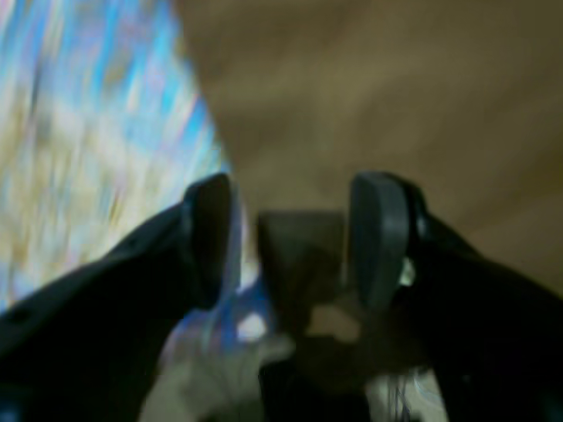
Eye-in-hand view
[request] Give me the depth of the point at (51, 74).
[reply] About 14.3 centimetres.
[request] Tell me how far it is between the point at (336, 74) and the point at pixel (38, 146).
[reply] Somewhere around 13.4 centimetres.
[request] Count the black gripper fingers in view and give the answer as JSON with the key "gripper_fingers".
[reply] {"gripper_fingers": 2}
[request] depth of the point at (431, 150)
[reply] I'd estimate 13.7 centimetres.
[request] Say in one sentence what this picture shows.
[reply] A blurry close-up shows two dark gripper fingers in front of a broad brown surface, with a bright blue, white and tan patterned area on the left.
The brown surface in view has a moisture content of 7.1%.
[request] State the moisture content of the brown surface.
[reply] The brown surface has a moisture content of 7.1%.
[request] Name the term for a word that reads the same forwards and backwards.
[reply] A palindrome
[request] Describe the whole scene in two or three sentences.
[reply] Two black gripper fingers reach in from the lower left and lower right, with a gap between them. Behind them, a plain brown surface fills much of the view, and a mottled blue, white and tan area lies on the left. The image is out of focus, and the bottom edge shows greyish areas and a dark shape that are hard to identify.
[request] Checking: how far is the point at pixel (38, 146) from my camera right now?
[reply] 14.7 centimetres from the camera.
